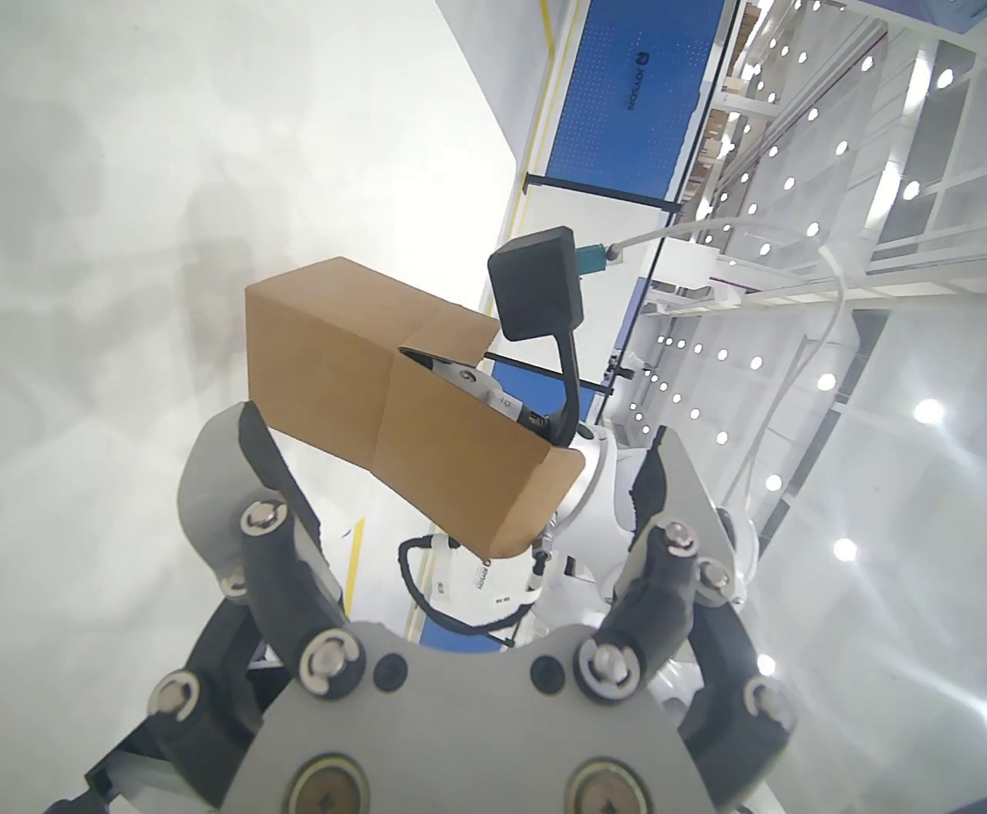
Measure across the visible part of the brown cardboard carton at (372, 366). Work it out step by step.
Real size: about 17.5 cm
Edge pixels: (247, 288), (568, 488)
Apparent size = sqrt((568 - 247)^2 + (488 - 288)^2) = 378 px
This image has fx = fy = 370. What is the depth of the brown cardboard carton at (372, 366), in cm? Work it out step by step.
Depth = focal length * real size / apparent size = 370 * 17.5 / 378 = 17.1 cm
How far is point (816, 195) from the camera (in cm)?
469.0
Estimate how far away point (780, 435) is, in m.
5.239
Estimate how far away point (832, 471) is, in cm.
442.3
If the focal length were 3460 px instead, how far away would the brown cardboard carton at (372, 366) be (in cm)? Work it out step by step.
Depth = focal length * real size / apparent size = 3460 * 17.5 / 378 = 160.2 cm
